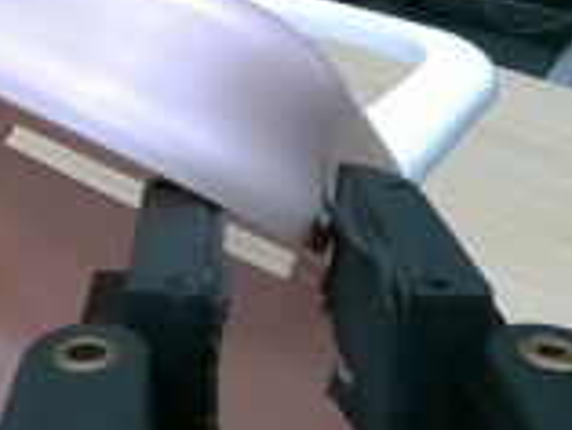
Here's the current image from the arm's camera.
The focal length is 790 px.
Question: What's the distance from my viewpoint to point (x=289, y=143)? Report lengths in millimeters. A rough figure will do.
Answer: About 96 mm.

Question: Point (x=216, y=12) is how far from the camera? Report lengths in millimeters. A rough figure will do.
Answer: Around 87 mm.

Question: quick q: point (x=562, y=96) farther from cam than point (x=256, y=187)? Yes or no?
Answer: Yes

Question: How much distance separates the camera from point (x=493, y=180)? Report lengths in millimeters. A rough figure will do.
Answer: I'd say 491 mm.

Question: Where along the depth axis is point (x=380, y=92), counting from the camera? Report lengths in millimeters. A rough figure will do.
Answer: About 555 mm from the camera.

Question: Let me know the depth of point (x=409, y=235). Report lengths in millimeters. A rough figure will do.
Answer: I'd say 87 mm.

